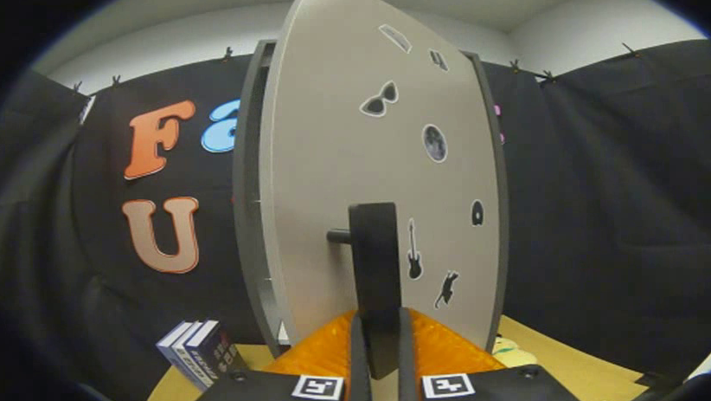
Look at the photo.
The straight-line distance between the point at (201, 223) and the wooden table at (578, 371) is 1216 millimetres.
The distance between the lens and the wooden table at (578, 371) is 449 millimetres.
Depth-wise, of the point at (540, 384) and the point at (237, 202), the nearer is the point at (540, 384).
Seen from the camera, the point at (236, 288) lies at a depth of 776 millimetres.
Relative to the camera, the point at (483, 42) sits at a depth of 2289 millimetres.
